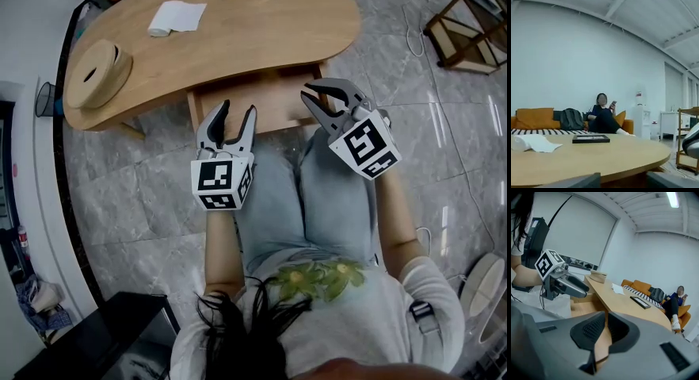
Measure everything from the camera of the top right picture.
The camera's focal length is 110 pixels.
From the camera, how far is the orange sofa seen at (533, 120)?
The orange sofa seen at (533, 120) sits about 130.5 centimeters away.
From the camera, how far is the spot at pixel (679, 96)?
The spot at pixel (679, 96) sits about 347.5 centimeters away.
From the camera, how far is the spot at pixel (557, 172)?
The spot at pixel (557, 172) sits about 16.2 centimeters away.
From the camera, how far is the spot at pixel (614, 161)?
The spot at pixel (614, 161) sits about 22.2 centimeters away.
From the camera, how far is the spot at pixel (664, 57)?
The spot at pixel (664, 57) sits about 324.9 centimeters away.
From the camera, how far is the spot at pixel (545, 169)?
The spot at pixel (545, 169) sits about 16.9 centimeters away.
